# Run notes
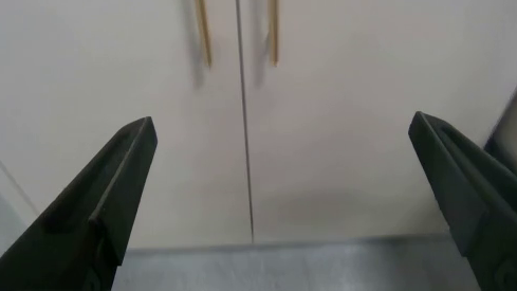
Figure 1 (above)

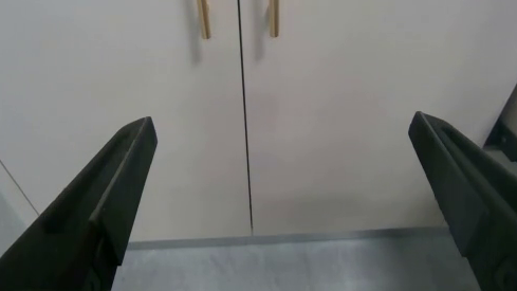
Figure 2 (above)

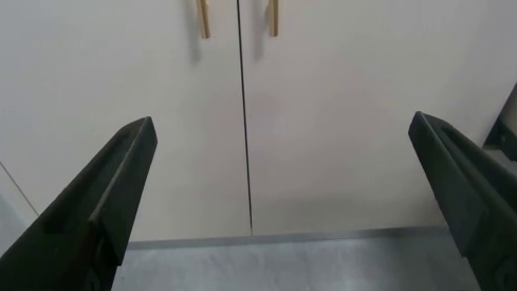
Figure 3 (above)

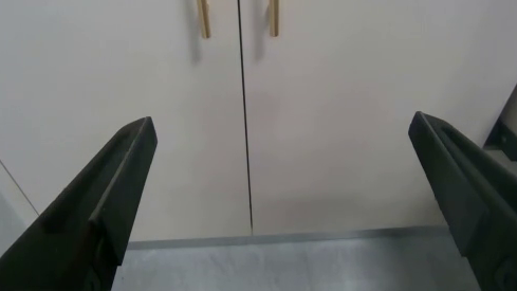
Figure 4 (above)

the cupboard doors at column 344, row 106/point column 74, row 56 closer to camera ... point column 74, row 56
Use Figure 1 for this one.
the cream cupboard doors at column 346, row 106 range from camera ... 45 cm
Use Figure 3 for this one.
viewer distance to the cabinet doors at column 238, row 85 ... 43 cm
